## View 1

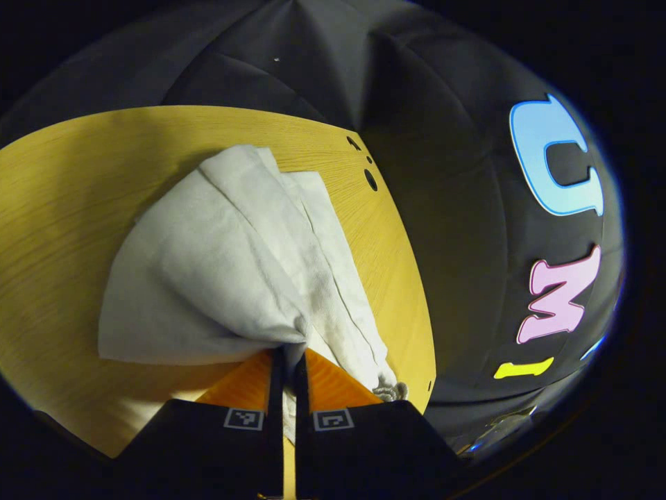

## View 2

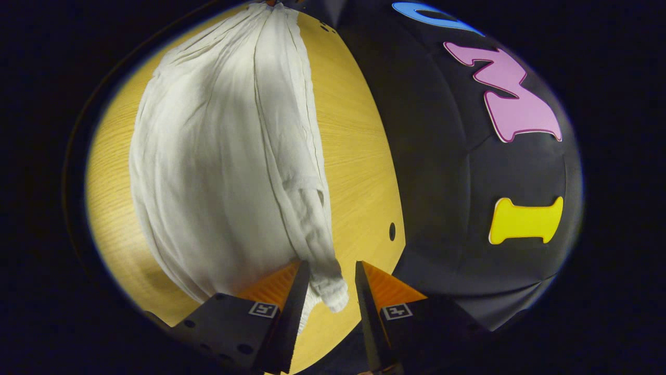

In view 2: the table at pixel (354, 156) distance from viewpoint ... 28cm
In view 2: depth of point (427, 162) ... 44cm
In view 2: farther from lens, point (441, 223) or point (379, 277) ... point (441, 223)
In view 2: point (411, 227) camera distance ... 53cm
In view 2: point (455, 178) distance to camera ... 40cm
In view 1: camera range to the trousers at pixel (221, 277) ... 11cm
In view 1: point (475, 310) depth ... 59cm
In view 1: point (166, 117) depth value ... 10cm
